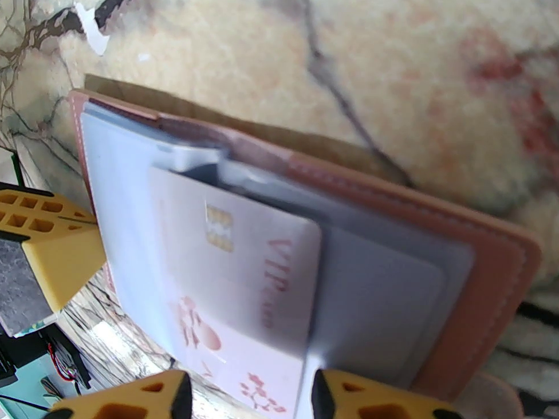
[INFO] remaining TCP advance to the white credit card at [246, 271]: 16 mm.
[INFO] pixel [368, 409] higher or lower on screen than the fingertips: Lower.
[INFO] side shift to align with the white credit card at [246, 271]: Left by 5 mm.
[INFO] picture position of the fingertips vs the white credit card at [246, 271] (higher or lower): Lower.
